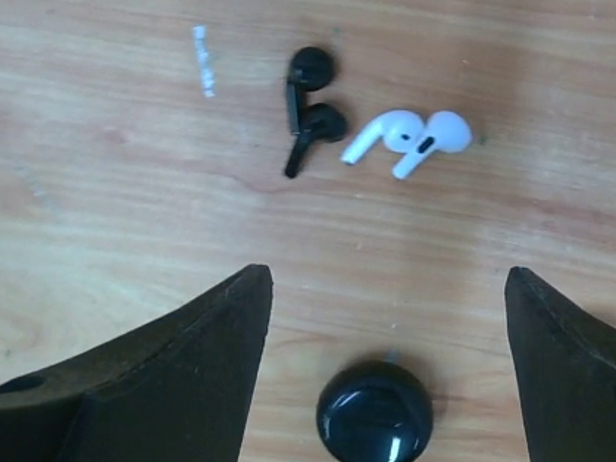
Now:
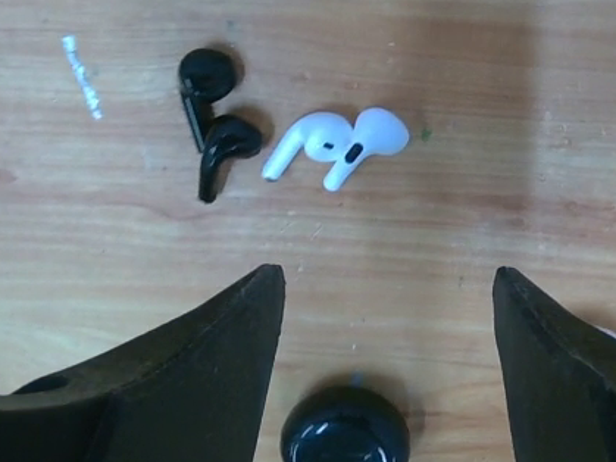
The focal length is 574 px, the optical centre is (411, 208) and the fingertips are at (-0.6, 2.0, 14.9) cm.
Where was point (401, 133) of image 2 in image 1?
[465, 135]
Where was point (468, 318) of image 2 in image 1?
[498, 309]
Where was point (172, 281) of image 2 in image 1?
[245, 248]
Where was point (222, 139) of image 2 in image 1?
[315, 123]
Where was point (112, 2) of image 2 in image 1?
[244, 3]
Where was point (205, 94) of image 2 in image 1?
[307, 84]
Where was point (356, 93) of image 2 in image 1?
[430, 99]
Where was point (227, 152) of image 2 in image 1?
[316, 135]
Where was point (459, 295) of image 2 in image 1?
[493, 286]
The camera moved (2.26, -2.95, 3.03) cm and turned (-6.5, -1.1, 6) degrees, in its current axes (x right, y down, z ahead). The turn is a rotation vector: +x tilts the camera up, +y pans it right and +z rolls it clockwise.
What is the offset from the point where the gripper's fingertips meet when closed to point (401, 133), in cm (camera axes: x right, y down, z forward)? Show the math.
Same point in image 1: (465, 135)
Lens distortion: small
Corrected for the turn = (465, 135) rotated by (6.5, 1.1, -6) degrees = (466, 61)
Shift in y = 61 - 133 = -72 px
Pixels from centre = 61 - 208 = -147 px
Depth = (focal length * move down - pixels from centre * move ahead) / shift = (574 * (-2.95) - (-147) * 3.03) / (-72) = (-1693.3 - (-445.41)) / (-72) = -1247.89 / (-72) = 17.3 cm
Right of the camera = (x - centre x) * depth / focal length = (401 - 411) * 17.3 / 574 = -0.3 cm
Down from the camera = (y - centre y) * depth / focal length = (133 - 208) * 17.3 / 574 = -2.3 cm
Offset = (right, down, depth) - fingertips = (-0.3, -2.3, 17.3) - (-0.6, 2.0, 14.9) = (0.3, -4.3, 2.4) cm
Would the fingertips close on that exact spot? no
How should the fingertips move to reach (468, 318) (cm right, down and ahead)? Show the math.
Same point in image 1: (498, 309)
Lens distortion: small
Corrected for the turn = (498, 309) rotated by (6.5, 1.1, -6) degrees = (515, 233)
Shift in y = 233 - 318 = -85 px
Pixels from centre = 233 - 208 = 25 px
Depth = (focal length * move down - pixels from centre * move ahead) / shift = (574 * (-2.95) - 25 * 3.03) / (-85) = (-1693.3 - 75.75) / (-85) = -1769.05 / (-85) = 20.8 cm
Right of the camera = (x - centre x) * depth / focal length = (468 - 411) * 20.8 / 574 = 2.1 cm
Down from the camera = (y - centre y) * depth / focal length = (318 - 208) * 20.8 / 574 = 4.0 cm
Offset = (right, down, depth) - fingertips = (2.1, 4.0, 20.8) - (-0.6, 2.0, 14.9) = (2.7, 2.0, 5.9) cm
Would the fingertips close on that exact spot? no
